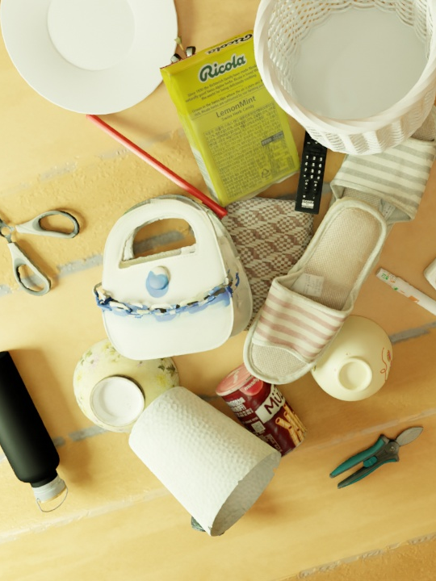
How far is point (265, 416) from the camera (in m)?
0.965
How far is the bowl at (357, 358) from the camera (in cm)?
98.6
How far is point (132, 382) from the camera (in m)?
0.961
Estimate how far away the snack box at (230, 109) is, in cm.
87.7
